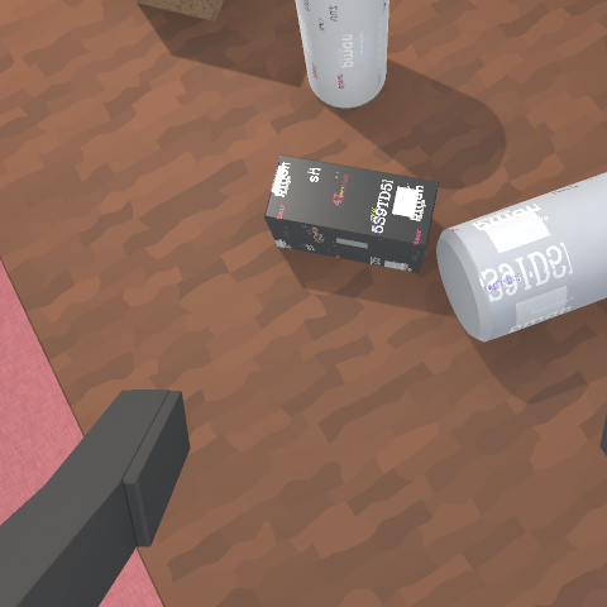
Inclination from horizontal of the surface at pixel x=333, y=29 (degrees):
90
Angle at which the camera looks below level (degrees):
74
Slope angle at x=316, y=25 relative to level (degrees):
90
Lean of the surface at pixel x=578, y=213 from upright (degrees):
74
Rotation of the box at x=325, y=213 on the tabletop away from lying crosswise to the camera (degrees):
13
